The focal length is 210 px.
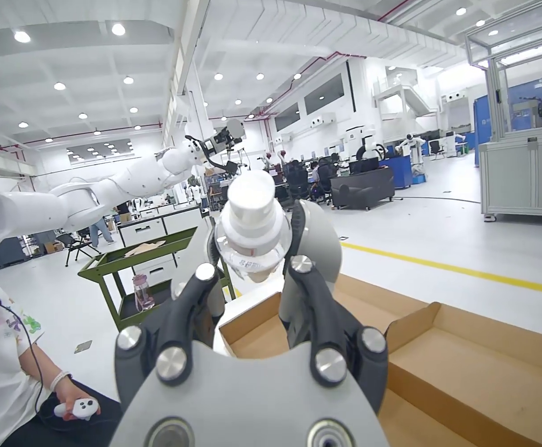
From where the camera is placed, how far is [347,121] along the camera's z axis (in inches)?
222.59

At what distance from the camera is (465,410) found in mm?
278

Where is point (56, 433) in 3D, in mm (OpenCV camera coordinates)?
(-606, 602, 502)

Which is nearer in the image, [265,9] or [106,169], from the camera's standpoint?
[265,9]

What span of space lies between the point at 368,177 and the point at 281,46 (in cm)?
293.1

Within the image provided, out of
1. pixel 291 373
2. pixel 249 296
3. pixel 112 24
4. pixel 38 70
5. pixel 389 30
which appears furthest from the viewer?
pixel 389 30

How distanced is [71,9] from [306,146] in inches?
218.05

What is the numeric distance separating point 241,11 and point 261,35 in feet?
2.111

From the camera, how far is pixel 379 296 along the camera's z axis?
0.628 metres

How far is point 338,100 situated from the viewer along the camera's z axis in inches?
225.09

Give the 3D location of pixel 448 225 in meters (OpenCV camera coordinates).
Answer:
(1.926, 0.022, 2.315)

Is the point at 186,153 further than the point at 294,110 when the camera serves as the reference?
No

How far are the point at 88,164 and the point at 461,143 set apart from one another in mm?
10131

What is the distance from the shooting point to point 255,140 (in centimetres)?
634.2

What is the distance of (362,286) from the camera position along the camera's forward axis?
0.682 meters

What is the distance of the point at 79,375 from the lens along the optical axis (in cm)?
143.4

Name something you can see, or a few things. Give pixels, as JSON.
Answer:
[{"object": "pink water bottle", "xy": [143, 291]}]

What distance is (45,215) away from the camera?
1.287 feet
